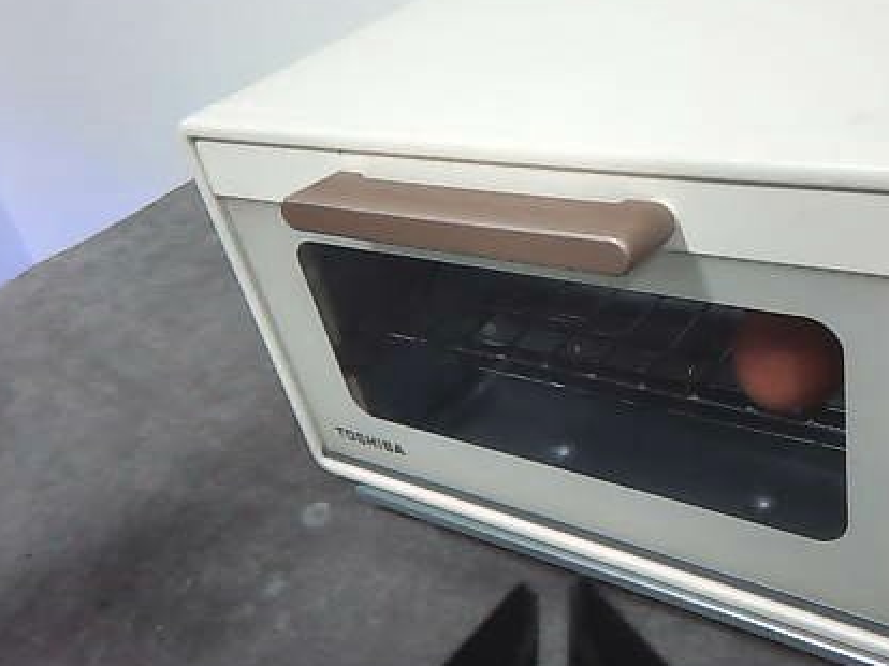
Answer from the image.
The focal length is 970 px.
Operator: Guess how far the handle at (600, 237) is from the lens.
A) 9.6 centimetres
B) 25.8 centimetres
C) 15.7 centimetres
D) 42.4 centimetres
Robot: B)
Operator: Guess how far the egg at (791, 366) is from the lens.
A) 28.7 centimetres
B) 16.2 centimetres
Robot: A)
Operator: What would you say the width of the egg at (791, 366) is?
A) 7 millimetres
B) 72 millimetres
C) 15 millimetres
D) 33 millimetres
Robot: D)
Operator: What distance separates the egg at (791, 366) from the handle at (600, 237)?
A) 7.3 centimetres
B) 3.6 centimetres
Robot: A)
